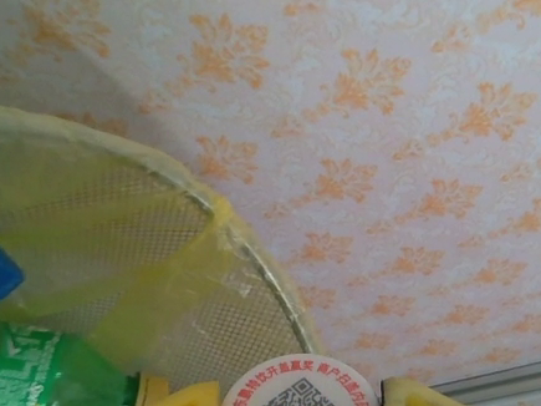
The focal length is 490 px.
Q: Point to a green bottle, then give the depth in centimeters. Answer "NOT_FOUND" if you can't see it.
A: (23, 395), 23.6 cm
